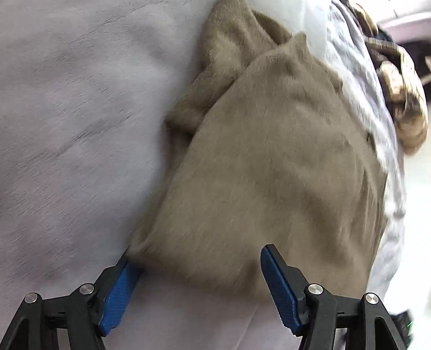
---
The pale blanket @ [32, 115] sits 7.0 centimeters from the camera.
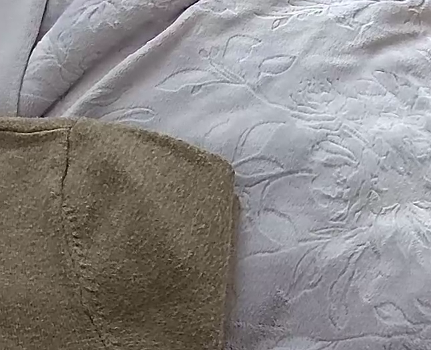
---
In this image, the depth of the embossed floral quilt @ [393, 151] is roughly 27.1 centimeters.
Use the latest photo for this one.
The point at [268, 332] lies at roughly 21.8 centimeters from the camera.
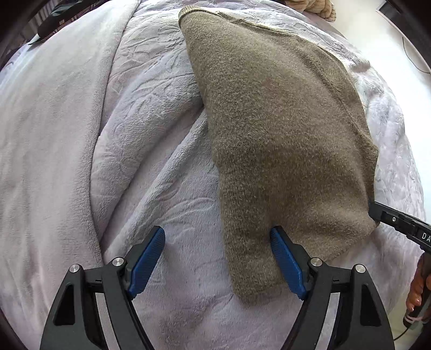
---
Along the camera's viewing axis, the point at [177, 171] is 17.7 centimeters out.
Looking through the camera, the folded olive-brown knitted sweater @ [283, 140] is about 13.5 centimeters away.
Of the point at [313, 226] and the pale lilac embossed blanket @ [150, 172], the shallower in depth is the point at [313, 226].
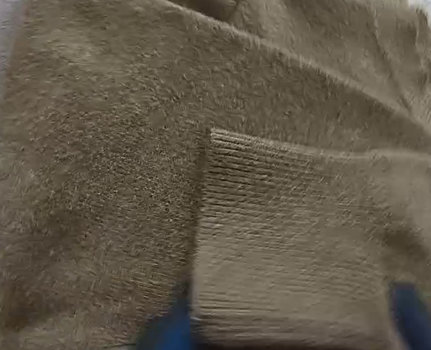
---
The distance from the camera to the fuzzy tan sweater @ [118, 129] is 11.5 centimeters.
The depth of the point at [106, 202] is 11.0 centimeters.
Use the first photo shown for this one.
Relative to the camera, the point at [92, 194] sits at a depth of 9.5 centimeters.
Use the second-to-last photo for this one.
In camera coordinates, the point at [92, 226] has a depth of 14.1 centimeters.
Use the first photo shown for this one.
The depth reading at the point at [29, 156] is 7.2 centimeters.
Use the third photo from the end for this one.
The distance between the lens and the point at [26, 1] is 31.9 centimeters.
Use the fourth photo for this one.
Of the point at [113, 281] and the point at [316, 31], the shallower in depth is the point at [113, 281].
